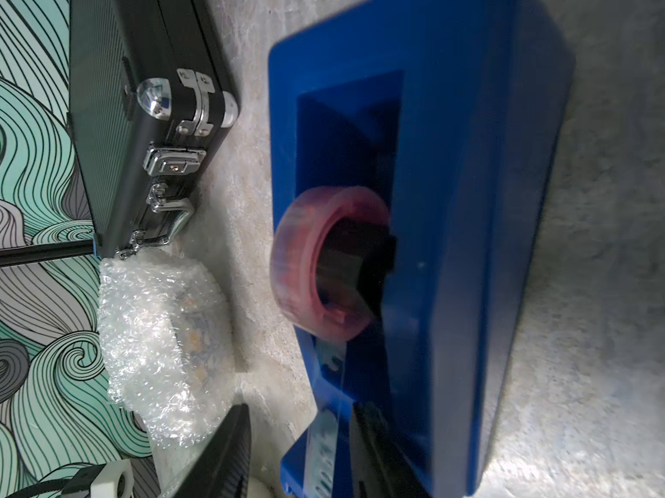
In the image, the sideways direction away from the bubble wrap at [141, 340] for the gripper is right.
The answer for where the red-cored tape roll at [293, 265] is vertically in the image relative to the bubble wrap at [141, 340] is up.
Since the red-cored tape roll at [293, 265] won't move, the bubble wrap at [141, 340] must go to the right in the image to meet it.
